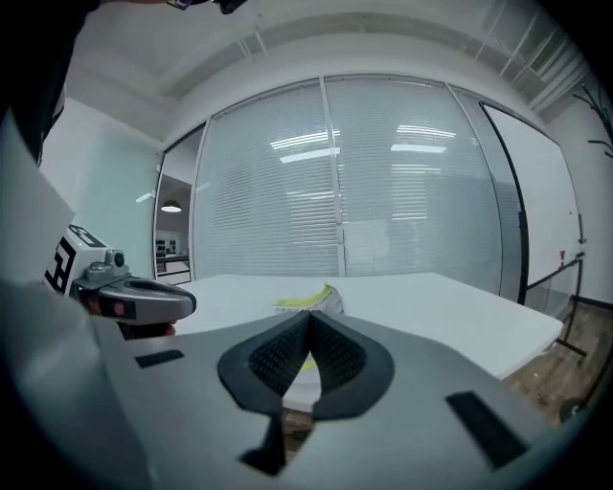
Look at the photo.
Question: I want to know how far the surface at (238, 118) is from the camera. Report lengths in cm. Reply in plain English.
Answer: In camera coordinates, the surface at (238, 118) has a depth of 94.3 cm.

Question: The surface at (277, 311) to the surface at (186, 178), how far, in cm? Reply in plain English.
Answer: The direct distance between the surface at (277, 311) and the surface at (186, 178) works out to 270.6 cm.

Question: which is nearer, the surface at (412, 282) or the surface at (360, 206)
Reply in plain English.
Answer: Measured from the camera, the closer of the surface at (412, 282) and the surface at (360, 206) is the surface at (412, 282).

Question: Find the real distance, not the image one, between the surface at (412, 282) and the surface at (238, 118). Report lengths in cm. Reply in plain English.
Answer: The surface at (412, 282) and the surface at (238, 118) sit about 165.7 cm from each other.

